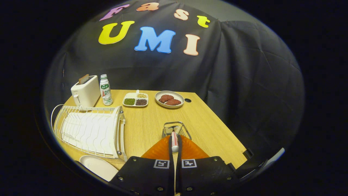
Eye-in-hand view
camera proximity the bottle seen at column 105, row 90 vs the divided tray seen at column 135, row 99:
The bottle.
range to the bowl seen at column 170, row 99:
60.3 cm.
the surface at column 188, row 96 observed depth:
74.4 cm.
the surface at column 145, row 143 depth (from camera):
29.4 cm.
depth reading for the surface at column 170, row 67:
81.9 cm.
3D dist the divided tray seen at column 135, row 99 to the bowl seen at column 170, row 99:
22.8 cm.
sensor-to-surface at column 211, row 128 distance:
43.7 cm.
